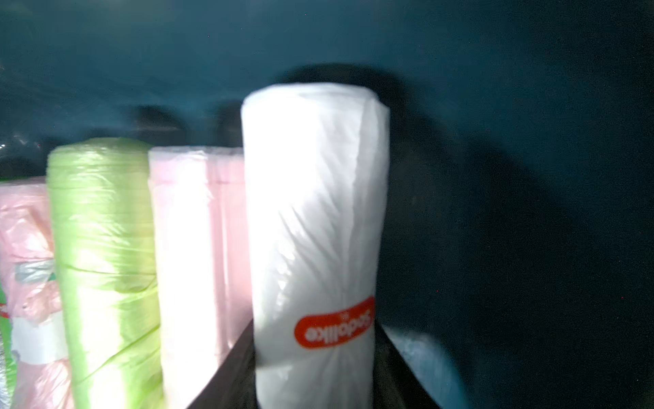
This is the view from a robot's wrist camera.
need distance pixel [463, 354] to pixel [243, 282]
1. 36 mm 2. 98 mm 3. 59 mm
2
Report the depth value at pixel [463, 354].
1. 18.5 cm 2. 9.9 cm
2
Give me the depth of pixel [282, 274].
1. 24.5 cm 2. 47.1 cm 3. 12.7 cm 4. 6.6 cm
4
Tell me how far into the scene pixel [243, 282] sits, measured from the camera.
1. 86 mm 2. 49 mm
1
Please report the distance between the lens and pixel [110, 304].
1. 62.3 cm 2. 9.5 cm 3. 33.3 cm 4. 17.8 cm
2
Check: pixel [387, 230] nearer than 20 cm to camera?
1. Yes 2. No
1
